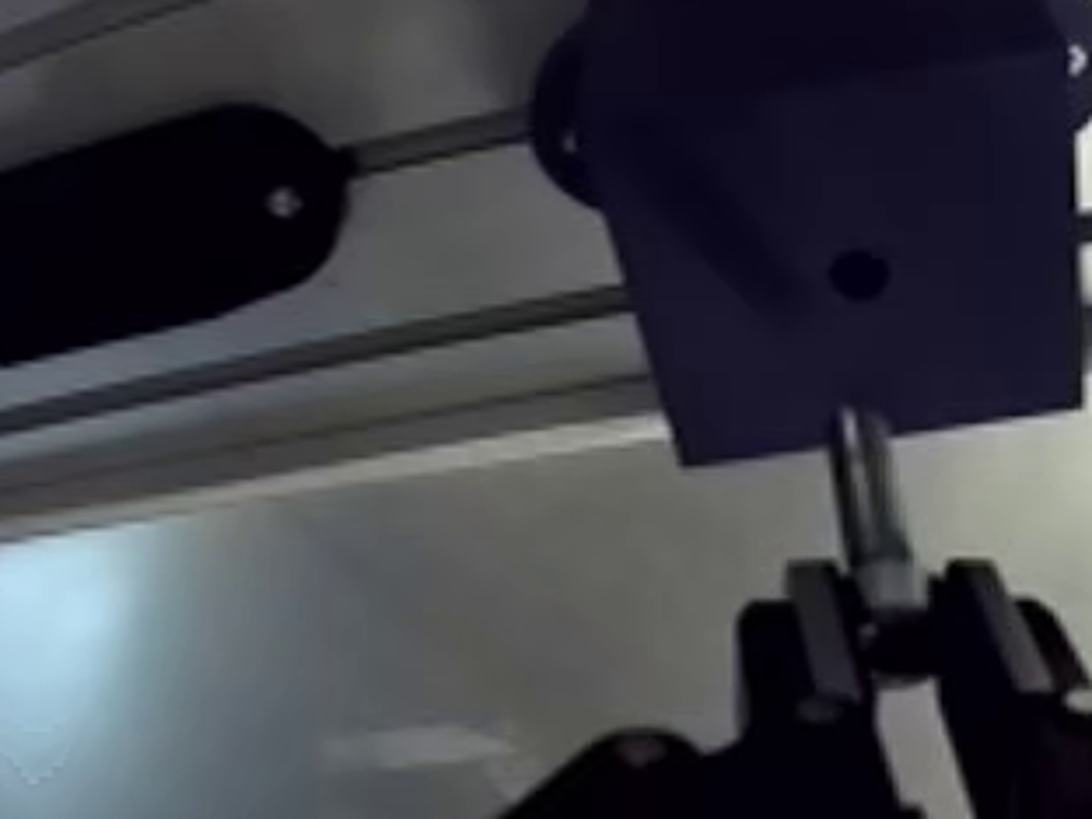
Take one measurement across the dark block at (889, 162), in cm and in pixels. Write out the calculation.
Actual size ≈ 7.5 cm
Edges: (595, 207), (1076, 135)
Apparent size = √((1076 − 595)² + (207 − 135)²) = 486 px
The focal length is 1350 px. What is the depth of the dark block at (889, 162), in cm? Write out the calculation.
Distance = focal length × actual size / apparent size = 1350 × 7.5 / 486 = 20.8 cm
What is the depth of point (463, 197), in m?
0.287
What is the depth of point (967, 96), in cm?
19.0
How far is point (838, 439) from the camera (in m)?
0.202
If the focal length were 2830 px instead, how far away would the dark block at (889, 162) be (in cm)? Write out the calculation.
Distance = focal length × actual size / apparent size = 2830 × 7.5 / 486 = 43.7 cm
